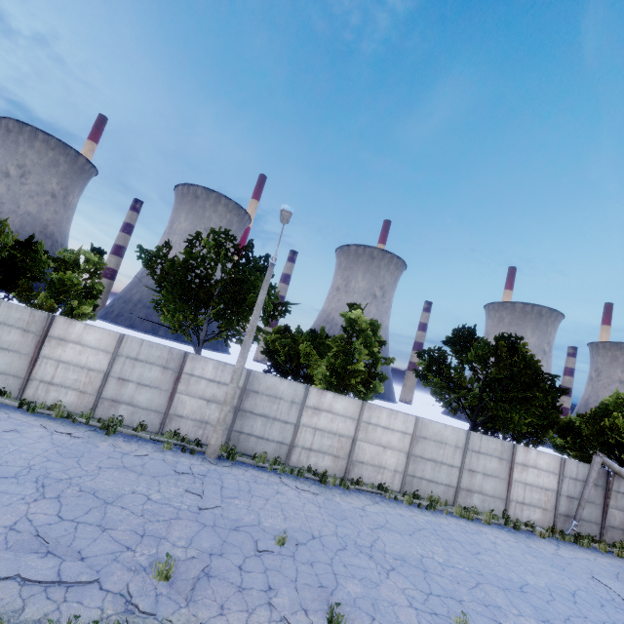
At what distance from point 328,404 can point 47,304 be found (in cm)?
1635

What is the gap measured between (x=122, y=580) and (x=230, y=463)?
6833 millimetres

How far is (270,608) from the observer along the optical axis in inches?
244

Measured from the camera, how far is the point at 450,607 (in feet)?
25.6

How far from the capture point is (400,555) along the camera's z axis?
958 centimetres

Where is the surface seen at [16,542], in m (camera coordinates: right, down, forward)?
(-5.70, 4.44, 6.01)

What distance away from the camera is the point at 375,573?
830 centimetres

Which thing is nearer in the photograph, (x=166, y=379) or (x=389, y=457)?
(x=166, y=379)

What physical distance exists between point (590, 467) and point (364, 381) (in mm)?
13037

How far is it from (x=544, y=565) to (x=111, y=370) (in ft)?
62.3

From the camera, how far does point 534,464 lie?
54.3ft

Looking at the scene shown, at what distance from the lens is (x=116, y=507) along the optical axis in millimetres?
7922

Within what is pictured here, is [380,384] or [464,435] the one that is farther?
[380,384]

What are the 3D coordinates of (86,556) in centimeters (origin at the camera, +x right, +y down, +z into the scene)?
(-446, 483, 617)

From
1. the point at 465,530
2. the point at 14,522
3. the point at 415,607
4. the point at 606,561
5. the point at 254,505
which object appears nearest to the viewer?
the point at 14,522

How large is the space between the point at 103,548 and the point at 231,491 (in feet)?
14.5

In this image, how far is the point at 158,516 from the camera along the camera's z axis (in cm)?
805

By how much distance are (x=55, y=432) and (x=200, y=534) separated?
719cm

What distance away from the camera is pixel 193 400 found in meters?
14.0

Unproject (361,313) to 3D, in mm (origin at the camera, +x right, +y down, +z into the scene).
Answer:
(2789, 83, 17672)

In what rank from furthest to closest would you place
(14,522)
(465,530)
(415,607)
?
(465,530) → (415,607) → (14,522)

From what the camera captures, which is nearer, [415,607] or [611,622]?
[415,607]

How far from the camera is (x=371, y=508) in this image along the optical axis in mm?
12438
